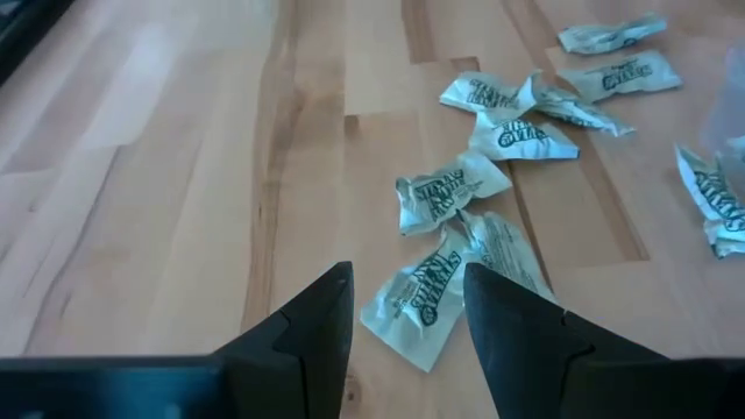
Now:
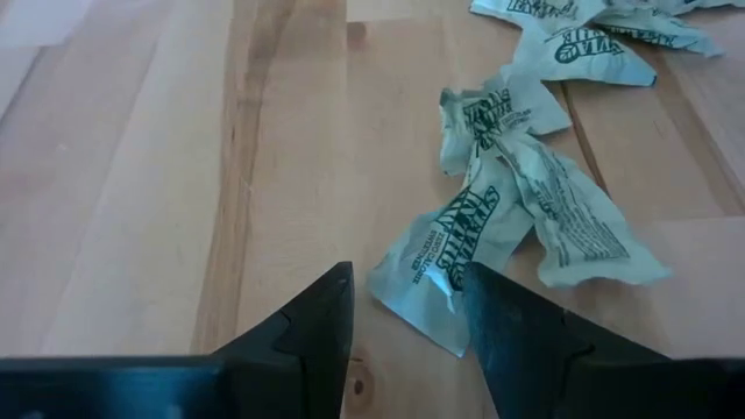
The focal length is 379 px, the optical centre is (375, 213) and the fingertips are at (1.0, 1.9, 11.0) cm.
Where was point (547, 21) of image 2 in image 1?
[496, 111]
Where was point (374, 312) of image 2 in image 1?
[364, 337]
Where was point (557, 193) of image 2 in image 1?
[497, 250]
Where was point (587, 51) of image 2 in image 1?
[520, 138]
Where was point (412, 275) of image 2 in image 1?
[393, 312]
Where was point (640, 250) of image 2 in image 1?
[548, 295]
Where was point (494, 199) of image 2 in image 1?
[456, 261]
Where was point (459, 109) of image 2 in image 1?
[411, 190]
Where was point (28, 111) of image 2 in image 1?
[111, 198]
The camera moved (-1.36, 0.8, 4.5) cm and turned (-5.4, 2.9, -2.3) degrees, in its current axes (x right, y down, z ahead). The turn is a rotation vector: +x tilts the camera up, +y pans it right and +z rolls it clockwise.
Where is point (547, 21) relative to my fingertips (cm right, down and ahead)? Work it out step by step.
In image 1: (496, 111)
Lens distortion: small
Without the rotation = (496, 111) rotated by (5.4, -2.9, 2.3) degrees = (483, 78)
Parallax in x = 483 - 547 = -64 px
Pixels from centre = 483 - 375 = 108 px
Depth = (focal length × move right - pixels from centre × move ahead) / parallax = (379 × (-1.36) - 108 × 4.5) / (-64) = (-515.44 - 486) / (-64) = -1001.44 / (-64) = 15.6 cm
Right of the camera ≈ 7.2 cm
Down from the camera ≈ -8.0 cm
From the fingertips = (right, down, depth) - fingertips = (7.2, -8.0, 15.6) - (1.0, 1.9, 11.0) = (6.2, -9.9, 4.6) cm
Between the fingers? no
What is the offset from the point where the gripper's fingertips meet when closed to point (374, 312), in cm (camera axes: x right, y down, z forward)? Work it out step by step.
In image 1: (364, 337)
Lens distortion: small
Without the rotation = (364, 337) rotated by (5.4, -2.9, 2.3) degrees = (341, 298)
Parallax in x = 341 - 374 = -33 px
Pixels from centre = 341 - 375 = -34 px
Depth = (focal length × move right - pixels from centre × move ahead) / parallax = (379 × (-1.36) - (-34) × 4.5) / (-33) = (-515.44 - (-153)) / (-33) = -362.44 / (-33) = 11.0 cm
Right of the camera = (x - centre x) × depth / focal length = (374 - 375) × 11.0 / 379 = 0.0 cm
Down from the camera = (y - centre y) × depth / focal length = (312 - 213) × 11.0 / 379 = 2.9 cm
From the fingertips = (right, down, depth) - fingertips = (0.0, 2.9, 11.0) - (1.0, 1.9, 11.0) = (-1.0, 1.0, 0.0) cm
Between the fingers? yes
